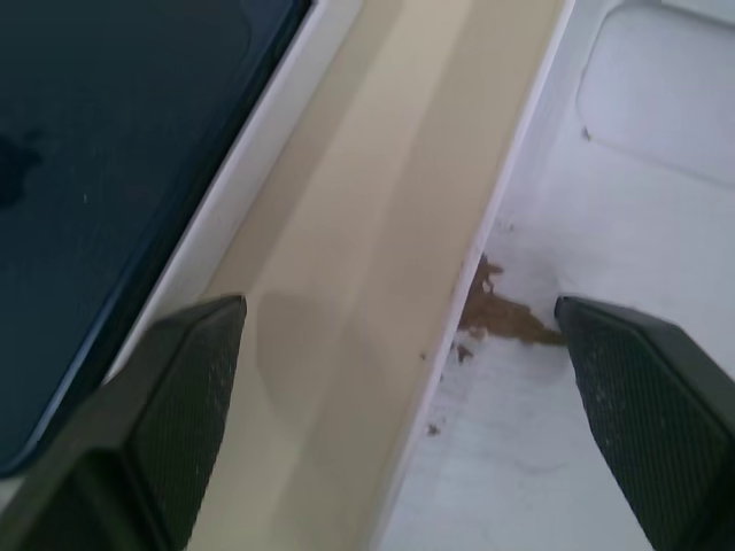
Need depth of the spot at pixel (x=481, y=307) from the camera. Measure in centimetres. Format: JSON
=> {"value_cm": 10.9}
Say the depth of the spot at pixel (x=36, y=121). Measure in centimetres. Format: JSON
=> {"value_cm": 9.6}
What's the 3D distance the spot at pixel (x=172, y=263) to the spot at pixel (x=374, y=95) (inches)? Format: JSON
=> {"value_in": 2.8}
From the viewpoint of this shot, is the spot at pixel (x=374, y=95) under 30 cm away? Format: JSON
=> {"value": true}
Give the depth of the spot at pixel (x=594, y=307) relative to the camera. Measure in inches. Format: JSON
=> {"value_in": 3.4}
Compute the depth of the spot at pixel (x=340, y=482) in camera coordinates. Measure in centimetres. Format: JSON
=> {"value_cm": 10.2}
